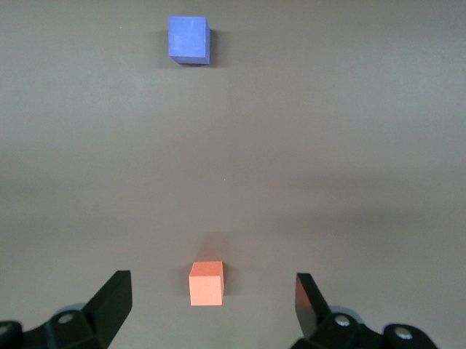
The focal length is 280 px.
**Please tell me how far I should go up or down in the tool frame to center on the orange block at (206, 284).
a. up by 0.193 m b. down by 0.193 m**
b

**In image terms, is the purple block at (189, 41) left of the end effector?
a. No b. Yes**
b

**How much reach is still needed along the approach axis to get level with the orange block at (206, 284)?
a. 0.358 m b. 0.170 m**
a

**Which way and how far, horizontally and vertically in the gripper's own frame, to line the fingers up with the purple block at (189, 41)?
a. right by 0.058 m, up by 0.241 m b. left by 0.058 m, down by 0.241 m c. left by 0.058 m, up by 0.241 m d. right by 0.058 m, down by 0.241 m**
c

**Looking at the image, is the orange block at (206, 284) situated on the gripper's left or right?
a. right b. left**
b

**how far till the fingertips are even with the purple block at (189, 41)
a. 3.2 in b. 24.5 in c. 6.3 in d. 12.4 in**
d

